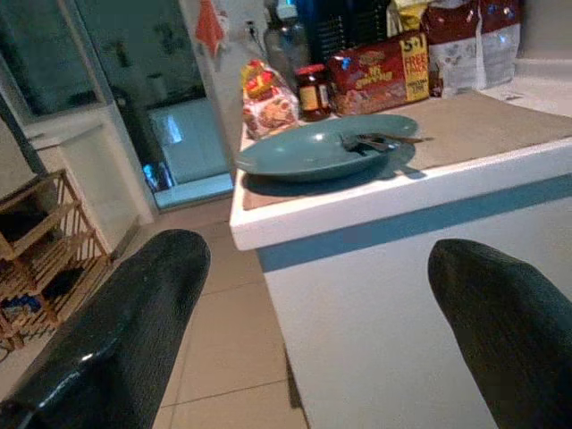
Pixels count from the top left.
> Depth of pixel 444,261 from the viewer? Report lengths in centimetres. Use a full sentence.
Pixel 444,261 appears at a camera distance of 9.6 cm.
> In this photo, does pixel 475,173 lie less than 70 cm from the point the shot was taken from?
Yes.
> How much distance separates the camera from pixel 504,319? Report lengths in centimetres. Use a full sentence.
Pixel 504,319 has a depth from the camera of 7.0 cm.
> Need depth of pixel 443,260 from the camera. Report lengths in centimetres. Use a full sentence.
Relative to the camera, pixel 443,260 sits at a depth of 9.7 cm.
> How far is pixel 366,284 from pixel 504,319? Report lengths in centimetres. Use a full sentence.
Pixel 366,284 and pixel 504,319 sit about 38.2 cm from each other.
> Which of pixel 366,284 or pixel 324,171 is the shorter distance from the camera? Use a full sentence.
Comparing how far pixel 366,284 and pixel 324,171 are from the camera, the nearer is pixel 324,171.
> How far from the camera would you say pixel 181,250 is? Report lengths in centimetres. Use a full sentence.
The estimated depth of pixel 181,250 from the camera is 8.6 cm.
